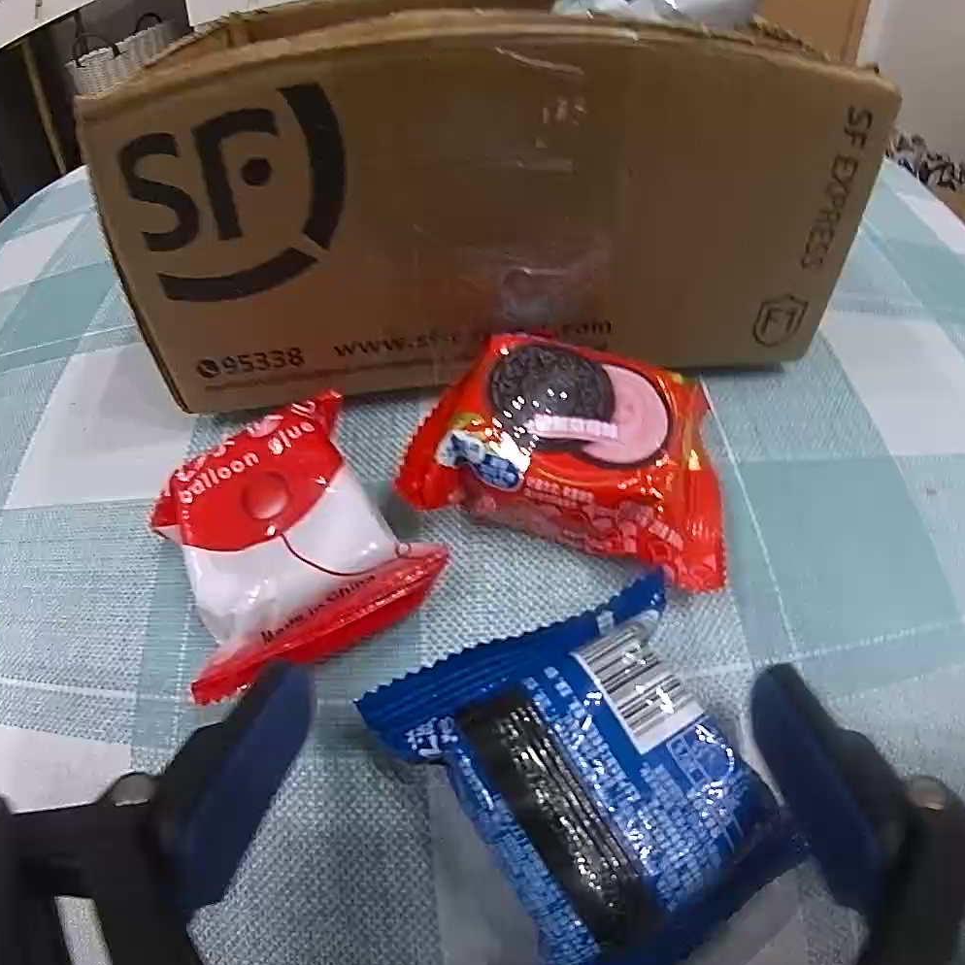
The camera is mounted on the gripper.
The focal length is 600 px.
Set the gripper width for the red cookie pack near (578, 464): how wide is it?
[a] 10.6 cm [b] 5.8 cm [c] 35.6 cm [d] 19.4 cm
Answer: b
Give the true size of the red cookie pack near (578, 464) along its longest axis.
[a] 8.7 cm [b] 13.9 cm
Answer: a
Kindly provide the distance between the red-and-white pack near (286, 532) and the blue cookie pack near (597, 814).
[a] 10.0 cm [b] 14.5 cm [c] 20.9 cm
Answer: a
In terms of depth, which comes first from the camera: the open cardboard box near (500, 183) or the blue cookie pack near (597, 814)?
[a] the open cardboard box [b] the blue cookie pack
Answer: b
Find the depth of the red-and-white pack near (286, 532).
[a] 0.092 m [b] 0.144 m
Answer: b
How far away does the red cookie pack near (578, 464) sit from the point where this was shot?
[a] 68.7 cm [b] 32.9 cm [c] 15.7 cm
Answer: c
